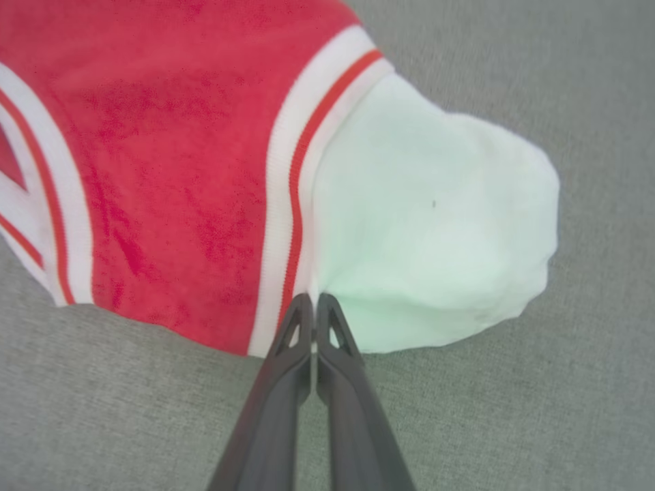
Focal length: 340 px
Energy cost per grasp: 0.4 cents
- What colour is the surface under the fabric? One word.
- Grey
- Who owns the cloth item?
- The photo doesn't show who owns it, so I can't tell.
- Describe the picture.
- A dark two-fingered gripper is at a piece of fabric with striped trim, lying on a plain flat surface.
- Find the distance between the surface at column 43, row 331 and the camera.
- 136 mm.
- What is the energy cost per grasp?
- The energy cost per grasp is 0.4 cents.
